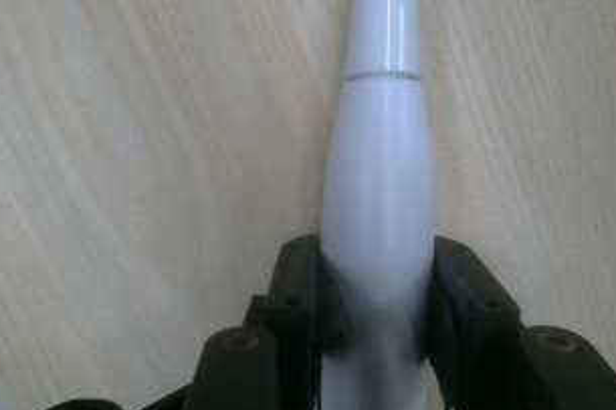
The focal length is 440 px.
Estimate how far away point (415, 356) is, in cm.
8.4
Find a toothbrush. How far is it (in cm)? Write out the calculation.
Position in the image: (376, 233)
Edges: (321, 239), (432, 241)
Apparent size = √((432 − 321)² + (241 − 239)²) = 111 px
Physical size ≈ 2.1 cm
Depth = focal length × physical size / apparent size = 440 × 2.1 / 111 = 8.3 cm
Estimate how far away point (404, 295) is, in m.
0.081
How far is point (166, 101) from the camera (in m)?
0.104
